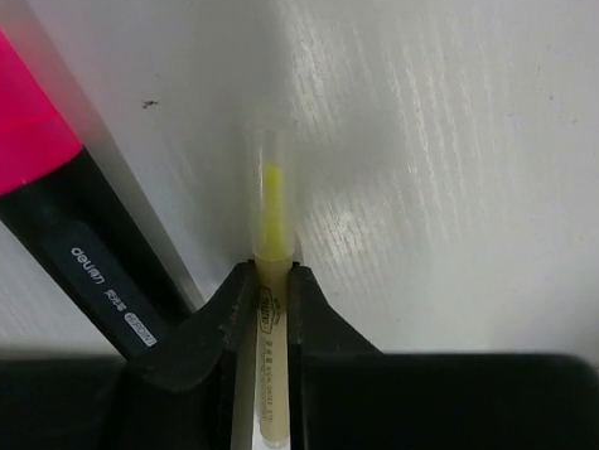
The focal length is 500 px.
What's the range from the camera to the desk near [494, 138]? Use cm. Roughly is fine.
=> 14 centimetres
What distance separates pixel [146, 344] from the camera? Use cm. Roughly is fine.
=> 14 centimetres
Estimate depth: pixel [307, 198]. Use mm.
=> 143 millimetres
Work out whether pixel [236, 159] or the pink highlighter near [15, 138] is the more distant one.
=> pixel [236, 159]
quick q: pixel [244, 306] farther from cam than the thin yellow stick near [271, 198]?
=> nope
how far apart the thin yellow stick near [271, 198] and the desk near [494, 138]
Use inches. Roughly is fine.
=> 3 inches
